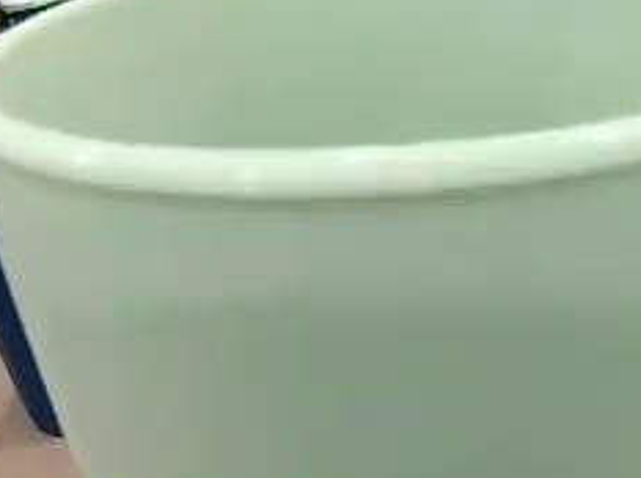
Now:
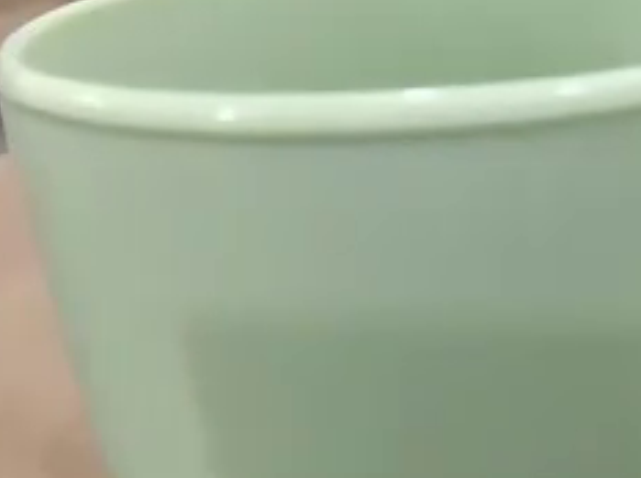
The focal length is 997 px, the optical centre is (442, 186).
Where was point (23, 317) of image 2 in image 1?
out of view
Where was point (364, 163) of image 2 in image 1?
moved
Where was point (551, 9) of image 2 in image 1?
moved
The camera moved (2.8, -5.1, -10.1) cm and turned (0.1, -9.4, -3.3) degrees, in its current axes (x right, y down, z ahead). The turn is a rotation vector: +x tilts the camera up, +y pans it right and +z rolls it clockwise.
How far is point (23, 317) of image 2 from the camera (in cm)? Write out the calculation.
In image 1: out of view, so can't triangulate
Estimated depth ≈ 55.6 cm
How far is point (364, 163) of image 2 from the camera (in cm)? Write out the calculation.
In image 1: it moved, so can't triangulate
Estimated depth ≈ 6.4 cm
